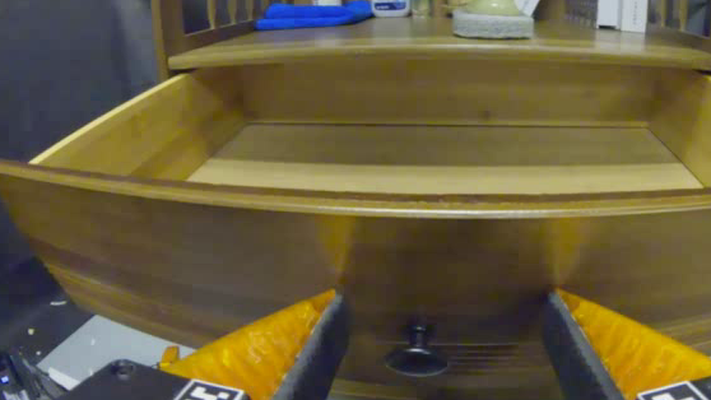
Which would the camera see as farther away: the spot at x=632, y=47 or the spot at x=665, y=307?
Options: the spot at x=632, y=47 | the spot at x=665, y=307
the spot at x=632, y=47
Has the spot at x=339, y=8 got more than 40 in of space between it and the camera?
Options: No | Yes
No
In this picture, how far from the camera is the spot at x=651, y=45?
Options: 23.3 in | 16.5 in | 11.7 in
11.7 in
